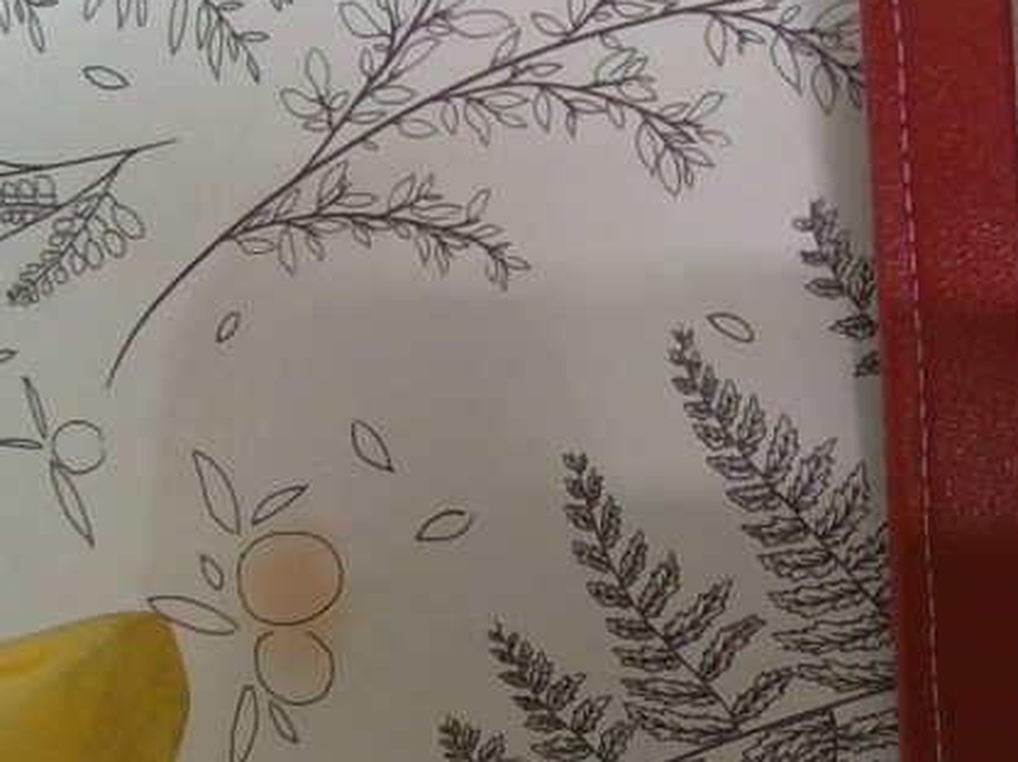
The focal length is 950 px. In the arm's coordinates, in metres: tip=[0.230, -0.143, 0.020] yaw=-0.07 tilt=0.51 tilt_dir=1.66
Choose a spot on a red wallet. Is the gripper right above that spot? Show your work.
Red wallet: at (958, 152)
Where the gripper would land: (659, 622)
Error right in the picture ≈ 0.032 m
Error up in the picture ≈ 0.048 m
Picture right, in the arm's axes = (cos(yaw), sin(yaw)) = (cos(-0.07), sin(-0.07)) = (0.998, -0.070)
Picture up, in the arm's axes = (-sin(yaw), cos(yaw)) = (0.070, 0.998)
Move = error right * picture right + error up * picture up = 0.032 * (0.998, -0.070) + 0.048 * (0.070, 0.998) = (0.035, 0.046) m
Goal = tip + move = (0.230, -0.143) + (0.035, 0.046) = (0.265, -0.097) m
Distance to move = sqrt(0.035^2 + 0.046^2) = 0.058 m
Lined up (within 0.02 m)? 0.058 >= 0.02, so no
